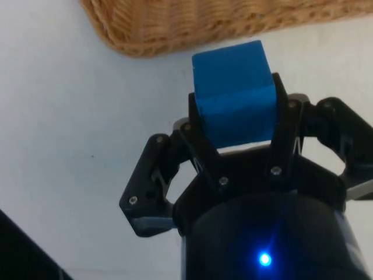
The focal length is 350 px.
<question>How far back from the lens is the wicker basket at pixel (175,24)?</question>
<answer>Around 299 millimeters.</answer>
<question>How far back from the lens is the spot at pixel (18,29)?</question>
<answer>Around 344 millimeters.</answer>
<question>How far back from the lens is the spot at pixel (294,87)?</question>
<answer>Around 396 millimeters.</answer>
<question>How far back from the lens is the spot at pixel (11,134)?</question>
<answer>Around 429 millimeters.</answer>
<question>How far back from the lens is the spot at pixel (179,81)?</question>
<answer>Around 386 millimeters.</answer>
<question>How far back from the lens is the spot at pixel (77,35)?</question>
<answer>Around 349 millimeters.</answer>
